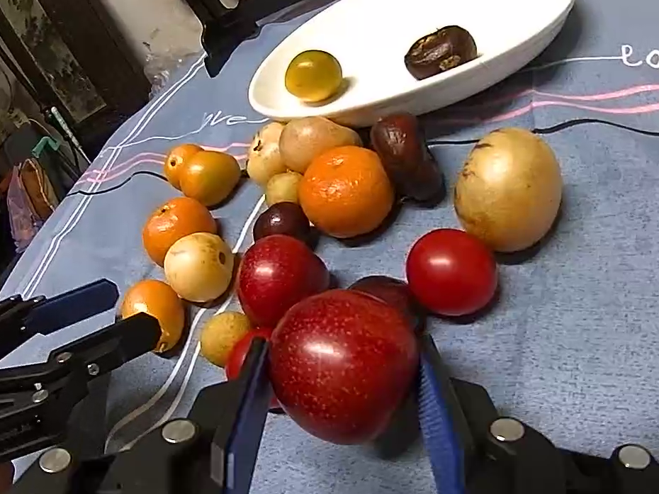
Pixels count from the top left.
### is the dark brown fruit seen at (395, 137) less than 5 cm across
Yes.

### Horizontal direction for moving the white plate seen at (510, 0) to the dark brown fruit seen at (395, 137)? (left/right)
Left.

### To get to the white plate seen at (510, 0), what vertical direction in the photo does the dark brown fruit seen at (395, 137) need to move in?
Up.

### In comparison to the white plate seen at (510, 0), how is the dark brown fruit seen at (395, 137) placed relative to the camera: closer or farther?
Closer.

